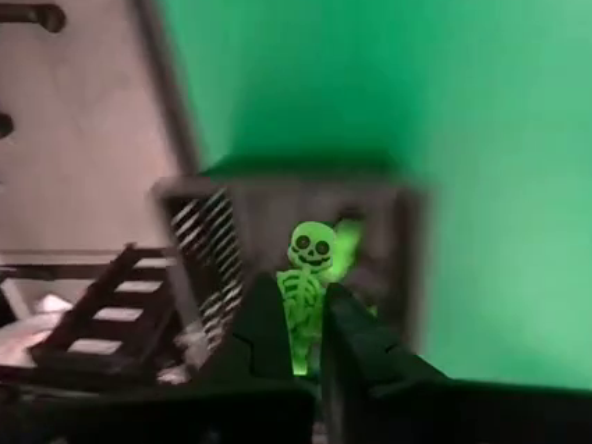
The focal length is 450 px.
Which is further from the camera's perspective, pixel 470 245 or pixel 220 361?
pixel 470 245

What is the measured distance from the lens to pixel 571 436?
38 millimetres

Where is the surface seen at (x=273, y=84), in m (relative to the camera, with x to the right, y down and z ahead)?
(-0.011, -0.064, 0.212)

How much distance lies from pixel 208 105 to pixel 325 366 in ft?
0.558

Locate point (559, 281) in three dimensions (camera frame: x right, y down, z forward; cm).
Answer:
(13.5, 3.1, 24.3)

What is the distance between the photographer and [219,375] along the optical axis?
63 millimetres

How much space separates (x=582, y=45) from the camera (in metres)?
0.183

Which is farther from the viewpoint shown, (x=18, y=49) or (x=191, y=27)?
(x=18, y=49)

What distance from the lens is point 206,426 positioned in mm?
36

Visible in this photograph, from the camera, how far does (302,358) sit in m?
0.095

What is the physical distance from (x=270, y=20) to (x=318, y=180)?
0.072 meters

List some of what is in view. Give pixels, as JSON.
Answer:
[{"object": "green skeleton trinket", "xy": [305, 262]}]

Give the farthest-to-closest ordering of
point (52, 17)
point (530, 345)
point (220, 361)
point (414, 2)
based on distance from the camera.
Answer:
point (52, 17)
point (530, 345)
point (414, 2)
point (220, 361)

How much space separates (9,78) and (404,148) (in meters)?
1.092

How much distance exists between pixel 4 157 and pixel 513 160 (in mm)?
1248

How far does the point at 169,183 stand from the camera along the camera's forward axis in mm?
201

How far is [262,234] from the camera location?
26.1 centimetres

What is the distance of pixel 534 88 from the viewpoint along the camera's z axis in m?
0.194
